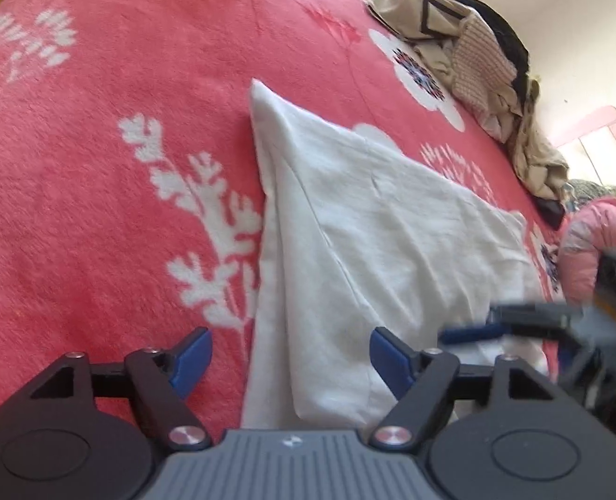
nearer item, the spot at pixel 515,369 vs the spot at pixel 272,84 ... The spot at pixel 515,369
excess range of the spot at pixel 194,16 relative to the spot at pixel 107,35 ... 63 mm
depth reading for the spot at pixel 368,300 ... 219 mm
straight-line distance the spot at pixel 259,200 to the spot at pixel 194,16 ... 194 mm
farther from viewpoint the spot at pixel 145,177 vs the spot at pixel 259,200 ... The spot at pixel 259,200
